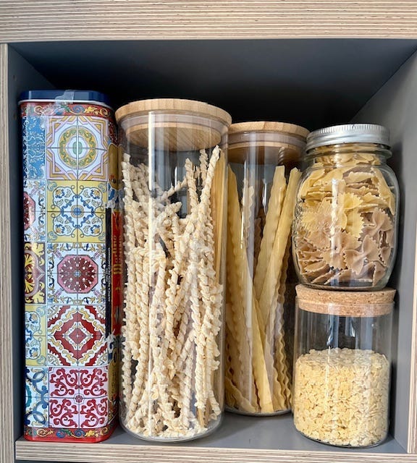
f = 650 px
What's the z-distance of the wooden lid @ (177, 124) from the camera?
(A) 52.8 cm
(B) 79.9 cm
(C) 23.0 cm
(D) 34.9 cm
A
Quick question, how long is the decorative tin @ (72, 264)?
(A) 13.8 cm
(B) 28.1 cm
B
how wide would u say the decorative tin @ (72, 264) is
(A) 5.4 cm
(B) 7.6 cm
(C) 10.6 cm
B
Tell me how long the wooden lid @ (177, 124) is, end to end.
(A) 9.2 cm
(B) 4.7 cm
A
Measure longest side of the glass jar @ (174, 267).
(A) 74.9 cm
(B) 27.8 cm
(C) 45.6 cm
B
How wide is the glass jar @ (174, 267), so I know how far to open the claw?
(A) 4.0 cm
(B) 29.8 cm
(C) 7.8 cm
(D) 15.3 cm
C
the depth at the decorative tin @ (72, 264)?
(A) 52.8 cm
(B) 81.8 cm
A
